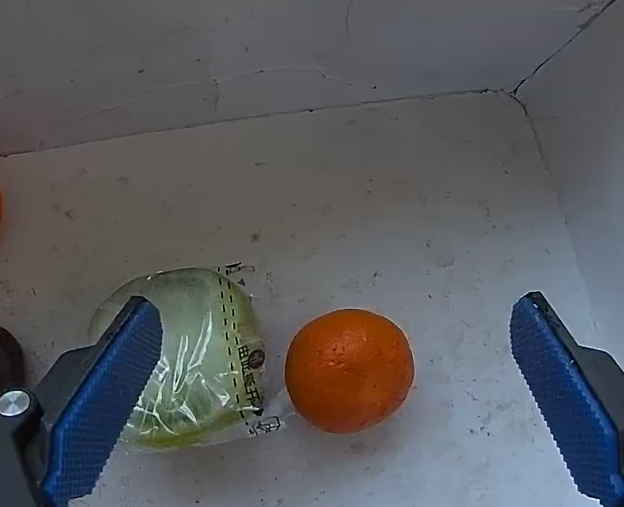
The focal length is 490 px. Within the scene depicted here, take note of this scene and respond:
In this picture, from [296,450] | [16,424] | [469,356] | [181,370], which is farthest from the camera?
[469,356]

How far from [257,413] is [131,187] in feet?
0.345

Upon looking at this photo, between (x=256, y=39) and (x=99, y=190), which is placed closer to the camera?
(x=256, y=39)

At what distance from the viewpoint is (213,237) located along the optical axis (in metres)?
0.189

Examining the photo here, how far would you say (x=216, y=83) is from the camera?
17.3 centimetres

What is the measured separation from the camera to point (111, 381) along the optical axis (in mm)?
92

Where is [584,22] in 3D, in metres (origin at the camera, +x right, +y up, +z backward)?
(0.117, 0.095, -0.168)

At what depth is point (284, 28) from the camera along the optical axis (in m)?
0.151

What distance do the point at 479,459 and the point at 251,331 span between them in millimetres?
120

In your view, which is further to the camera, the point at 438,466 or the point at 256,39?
the point at 438,466

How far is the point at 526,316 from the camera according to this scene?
10.5 centimetres

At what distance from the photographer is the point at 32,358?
165 mm

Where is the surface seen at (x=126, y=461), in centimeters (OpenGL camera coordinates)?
(-7.0, -8.1, -16.5)

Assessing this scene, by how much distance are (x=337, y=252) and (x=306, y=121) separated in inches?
2.31

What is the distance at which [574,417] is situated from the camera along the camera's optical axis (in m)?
0.078

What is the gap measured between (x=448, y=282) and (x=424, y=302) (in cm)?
1.4

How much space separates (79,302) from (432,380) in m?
0.143

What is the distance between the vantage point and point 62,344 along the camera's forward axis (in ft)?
0.553

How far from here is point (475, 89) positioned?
22.4 cm

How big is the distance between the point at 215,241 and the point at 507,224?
0.131 meters

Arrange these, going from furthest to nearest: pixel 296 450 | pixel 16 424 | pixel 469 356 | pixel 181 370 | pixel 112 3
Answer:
pixel 469 356 > pixel 296 450 > pixel 181 370 > pixel 112 3 > pixel 16 424

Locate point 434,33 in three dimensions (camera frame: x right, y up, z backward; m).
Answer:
(0.047, 0.084, -0.170)

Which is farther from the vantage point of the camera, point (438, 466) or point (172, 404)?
point (438, 466)
